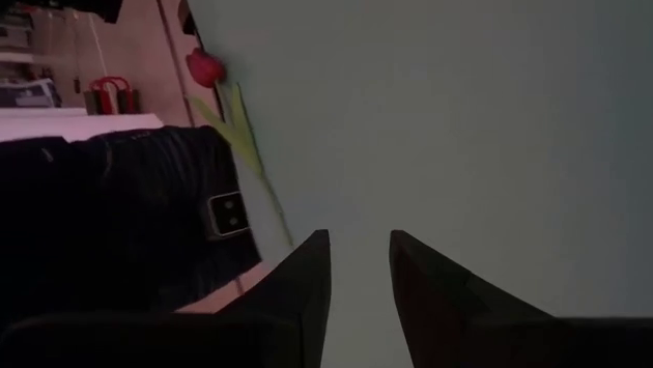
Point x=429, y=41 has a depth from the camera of 0.209 meters.
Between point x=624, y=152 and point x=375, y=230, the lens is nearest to point x=624, y=152.
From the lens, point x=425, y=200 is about 0.230 meters away.
